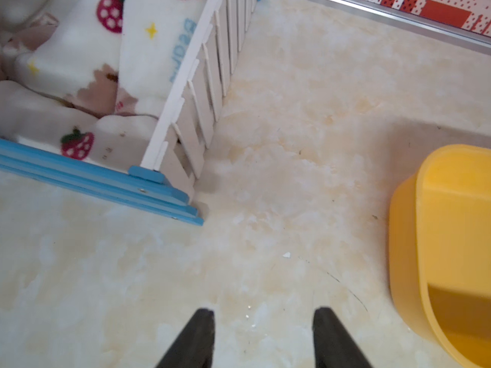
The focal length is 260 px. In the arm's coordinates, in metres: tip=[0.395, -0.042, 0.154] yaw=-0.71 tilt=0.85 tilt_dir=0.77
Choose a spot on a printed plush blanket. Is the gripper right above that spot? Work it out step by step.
Printed plush blanket: pixel (81, 85)
Going straight down, the gripper lands at: (244, 301)
Gap right in the picture ≈ -0.155 m
Gap up in the picture ≈ 0.174 m
Picture right, in the arm's axes = (cos(yaw), sin(yaw)) = (cos(-0.71), sin(-0.71)) = (0.758, -0.652)
Picture up, in the arm's axes = (-sin(yaw), cos(yaw)) = (0.652, 0.758)
Move = gap right × picture right + gap up × picture up = -0.155 × (0.758, -0.652) + 0.174 × (0.652, 0.758) = (-0.004, 0.233) m
New position = tip + move = (0.395, -0.042) + (-0.004, 0.233) = (0.391, 0.191) m
Distance to move = √((-0.004)² + 0.233²) = 0.233 m
Lined up (within 0.02 m)? 0.233 ≥ 0.02, so no
